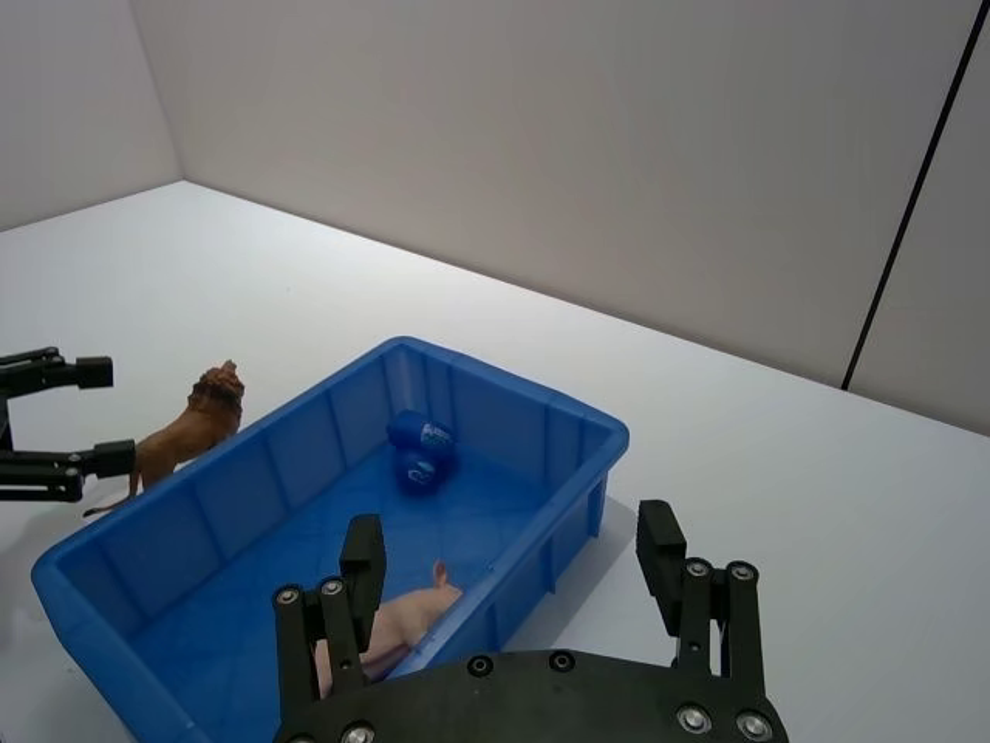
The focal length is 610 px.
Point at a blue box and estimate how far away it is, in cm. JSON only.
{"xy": [157, 596], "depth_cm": 31.7}
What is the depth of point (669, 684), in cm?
10.6
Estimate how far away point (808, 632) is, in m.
0.307
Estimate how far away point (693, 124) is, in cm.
45.4
